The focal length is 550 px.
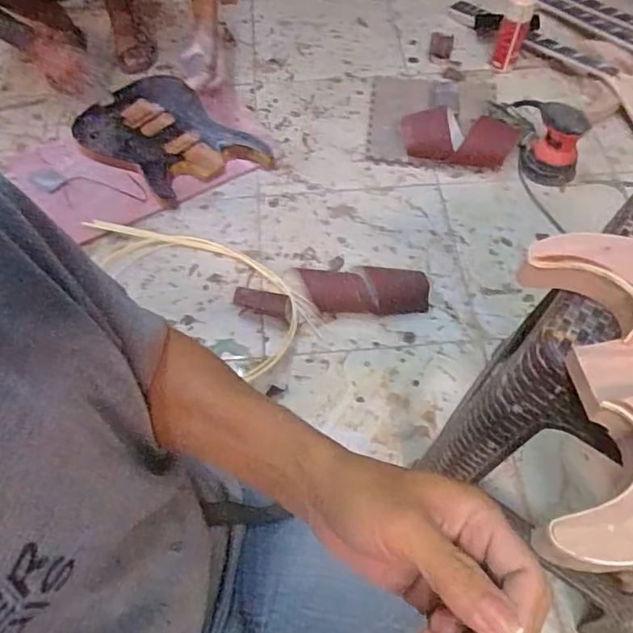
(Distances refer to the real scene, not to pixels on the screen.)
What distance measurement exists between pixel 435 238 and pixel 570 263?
66.3 centimetres

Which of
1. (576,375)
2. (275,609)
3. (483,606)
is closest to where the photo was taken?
(483,606)

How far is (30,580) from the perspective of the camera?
0.25 m

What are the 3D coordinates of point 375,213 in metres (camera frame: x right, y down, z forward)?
(0.126, -0.219, 1.171)

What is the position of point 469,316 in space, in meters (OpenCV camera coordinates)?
(0.288, 0.001, 1.034)

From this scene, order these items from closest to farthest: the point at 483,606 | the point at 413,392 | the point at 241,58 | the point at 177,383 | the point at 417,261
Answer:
the point at 483,606
the point at 177,383
the point at 413,392
the point at 417,261
the point at 241,58

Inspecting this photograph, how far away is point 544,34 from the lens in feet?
4.62

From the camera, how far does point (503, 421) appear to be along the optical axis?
0.58 metres

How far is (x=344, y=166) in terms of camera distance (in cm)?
125.6

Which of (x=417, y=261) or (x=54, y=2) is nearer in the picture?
(x=417, y=261)

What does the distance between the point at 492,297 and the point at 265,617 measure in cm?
72.5

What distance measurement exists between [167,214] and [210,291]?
0.22 meters

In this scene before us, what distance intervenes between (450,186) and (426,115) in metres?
0.18

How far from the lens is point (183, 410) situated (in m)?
0.39

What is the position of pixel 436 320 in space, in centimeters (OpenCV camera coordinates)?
(22.5, 0.7, 103.1)

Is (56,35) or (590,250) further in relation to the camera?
(56,35)

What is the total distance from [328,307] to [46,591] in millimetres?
803

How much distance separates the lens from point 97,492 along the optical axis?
0.956ft

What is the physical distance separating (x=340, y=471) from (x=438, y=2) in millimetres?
1643

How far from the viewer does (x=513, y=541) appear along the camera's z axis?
27.2 centimetres

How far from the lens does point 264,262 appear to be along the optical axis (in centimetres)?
110.9

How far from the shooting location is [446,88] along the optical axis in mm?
1349

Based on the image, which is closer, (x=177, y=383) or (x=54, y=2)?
(x=177, y=383)
